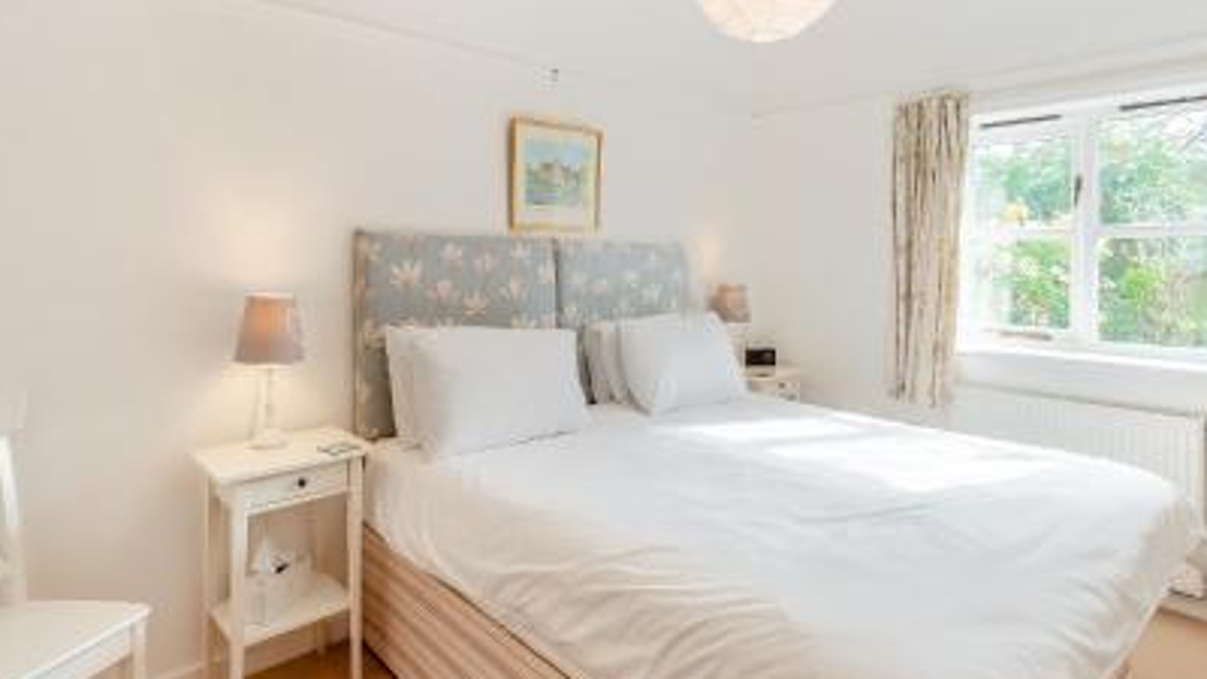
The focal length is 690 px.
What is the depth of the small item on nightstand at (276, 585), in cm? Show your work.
Edge pixels: (266, 534), (266, 625)
Physical span ≈ 27.5 cm
Apparent span = 625 - 534 = 91 px
Depth = focal length * physical span / apparent span = 690 * 27.5 / 91 = 208.5 cm
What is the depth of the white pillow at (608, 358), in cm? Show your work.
Edge pixels: (598, 320), (611, 403)
Physical span ≈ 36.7 cm
Apparent span = sqrt((611 - 598)^2 + (403 - 320)^2) = 84 px
Depth = focal length * physical span / apparent span = 690 * 36.7 / 84 = 301.5 cm
